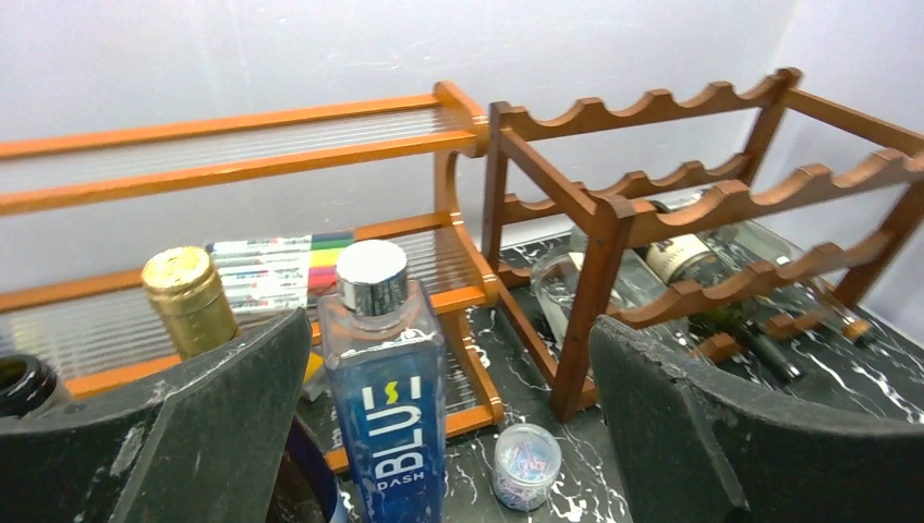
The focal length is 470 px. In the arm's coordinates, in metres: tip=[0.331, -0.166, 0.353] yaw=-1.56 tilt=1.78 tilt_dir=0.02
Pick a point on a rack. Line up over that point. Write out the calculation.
Rack: pixel (617, 218)
Spot straight below the gripper: (443, 413)
Gap right in the image ≈ 0.122 m
Gap up in the image ≈ 0.182 m
Image right, in the arm's axes = (cos(yaw), sin(yaw)) = (cos(-1.56), sin(-1.56)) = (0.011, -1.000)
Image up, in the arm's axes = (-sin(yaw), cos(yaw)) = (1.000, 0.011)
Move = gap right × image right + gap up × image up = 0.122 × (0.011, -1.000) + 0.182 × (1.000, 0.011) = (0.183, -0.120) m
Target = tip + move = (0.331, -0.166) + (0.183, -0.120) = (0.514, -0.286) m
Distance to move = √(0.183² + (-0.120)²) = 0.219 m
Lined up to begin with (within 0.02 m)? 0.219 ≥ 0.02, so no
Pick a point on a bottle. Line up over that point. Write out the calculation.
Bottle: pixel (383, 348)
Spot straight below the gripper: (443, 413)
Gap right in the image ≈ -0.030 m
Gap up in the image ≈ 0.048 m
Image right, in the arm's axes = (cos(yaw), sin(yaw)) = (cos(-1.56), sin(-1.56)) = (0.011, -1.000)
Image up, in the arm's axes = (-sin(yaw), cos(yaw)) = (1.000, 0.011)
Move = gap right × image right + gap up × image up = -0.030 × (0.011, -1.000) + 0.048 × (1.000, 0.011) = (0.048, 0.031) m
Target = tip + move = (0.331, -0.166) + (0.048, 0.031) = (0.379, -0.135) m
Distance to move = √(0.048² + 0.031²) = 0.057 m
Lined up to begin with (within 0.02 m)? 0.057 ≥ 0.02, so no
